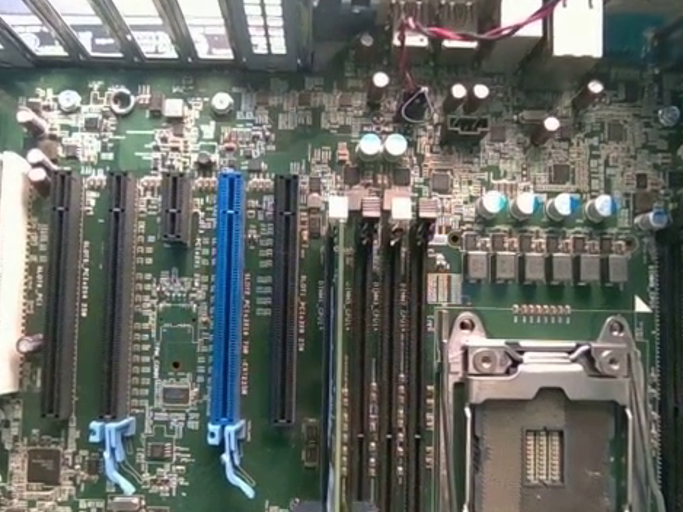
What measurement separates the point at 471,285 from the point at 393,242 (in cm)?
3.4

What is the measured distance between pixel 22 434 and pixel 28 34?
0.469 ft

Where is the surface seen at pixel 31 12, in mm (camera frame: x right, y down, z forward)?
(-101, -79, 185)

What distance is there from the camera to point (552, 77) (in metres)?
0.22

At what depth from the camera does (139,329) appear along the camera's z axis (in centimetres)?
20.7

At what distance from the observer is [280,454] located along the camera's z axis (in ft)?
0.67

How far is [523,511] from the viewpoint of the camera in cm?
20.3

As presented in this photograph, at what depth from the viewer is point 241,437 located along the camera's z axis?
20.1cm

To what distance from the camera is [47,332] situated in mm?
195

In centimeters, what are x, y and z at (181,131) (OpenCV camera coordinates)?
(-6.1, -4.7, 21.8)

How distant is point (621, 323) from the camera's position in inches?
8.59

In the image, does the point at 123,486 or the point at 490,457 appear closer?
the point at 123,486

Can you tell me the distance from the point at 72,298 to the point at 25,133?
0.07 m

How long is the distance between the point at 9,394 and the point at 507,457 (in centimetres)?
18.4

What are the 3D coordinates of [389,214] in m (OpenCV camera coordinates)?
(0.017, -0.015, 0.214)

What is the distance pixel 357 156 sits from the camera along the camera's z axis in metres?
0.22

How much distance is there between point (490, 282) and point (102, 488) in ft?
0.53

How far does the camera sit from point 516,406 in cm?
20.8

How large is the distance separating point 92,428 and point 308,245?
10.0cm

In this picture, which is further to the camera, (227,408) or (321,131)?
(321,131)
